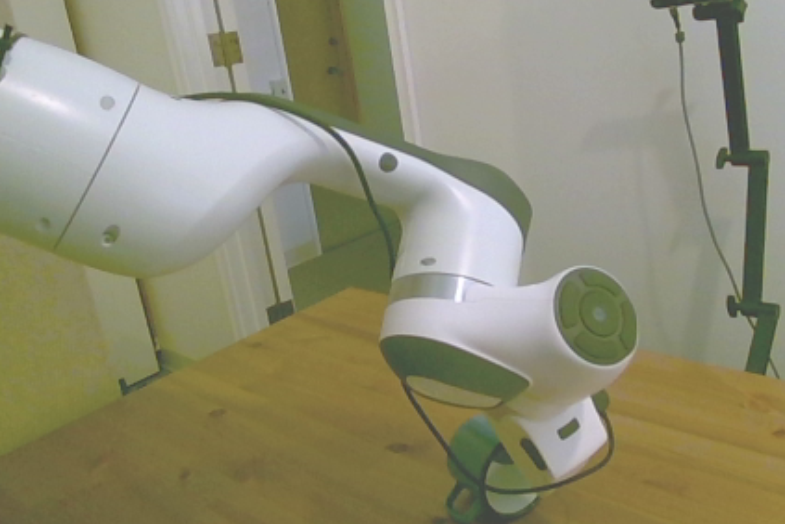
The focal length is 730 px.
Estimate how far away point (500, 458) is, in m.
0.73
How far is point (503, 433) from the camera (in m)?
0.67
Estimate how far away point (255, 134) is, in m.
0.44
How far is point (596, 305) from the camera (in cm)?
49.1
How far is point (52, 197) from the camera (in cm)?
36.9
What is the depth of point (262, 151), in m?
0.44
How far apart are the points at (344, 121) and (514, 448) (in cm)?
34.7
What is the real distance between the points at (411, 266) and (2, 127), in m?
0.27
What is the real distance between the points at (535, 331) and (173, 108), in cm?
26.2
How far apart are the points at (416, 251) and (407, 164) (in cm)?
6.4
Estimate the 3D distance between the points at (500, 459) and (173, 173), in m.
0.47
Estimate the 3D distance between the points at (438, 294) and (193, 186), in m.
0.18
